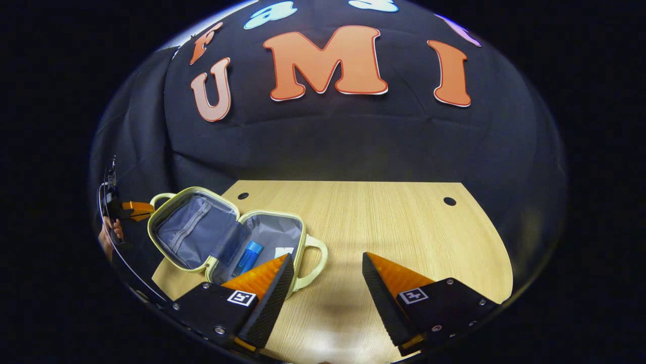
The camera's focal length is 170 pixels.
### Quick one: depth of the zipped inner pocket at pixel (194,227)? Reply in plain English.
41.3 cm or so.

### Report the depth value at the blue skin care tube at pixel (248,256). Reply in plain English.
Approximately 34.0 cm.

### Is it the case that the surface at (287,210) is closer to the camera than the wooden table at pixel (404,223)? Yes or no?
no

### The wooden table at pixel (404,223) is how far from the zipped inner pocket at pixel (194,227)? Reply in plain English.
Around 69.7 cm.

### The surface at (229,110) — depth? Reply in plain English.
Approximately 48.0 cm.

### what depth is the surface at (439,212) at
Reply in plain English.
Looks like 44.2 cm.

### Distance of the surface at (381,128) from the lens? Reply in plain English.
It's roughly 45.6 cm from the lens.

